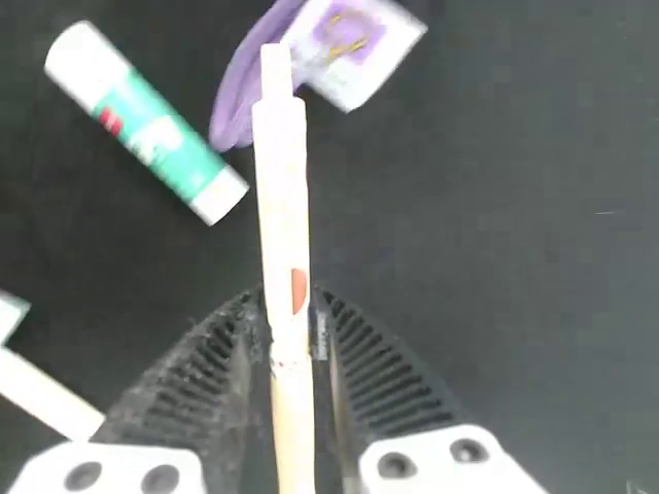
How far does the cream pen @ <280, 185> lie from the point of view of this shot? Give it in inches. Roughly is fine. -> 4 in
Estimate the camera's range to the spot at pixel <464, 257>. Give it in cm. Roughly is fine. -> 24 cm
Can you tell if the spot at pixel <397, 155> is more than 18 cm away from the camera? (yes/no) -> yes
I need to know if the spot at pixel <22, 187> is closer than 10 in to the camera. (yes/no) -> yes
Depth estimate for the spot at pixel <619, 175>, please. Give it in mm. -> 279 mm
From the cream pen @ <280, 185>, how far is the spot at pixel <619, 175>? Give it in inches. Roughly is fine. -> 10 in
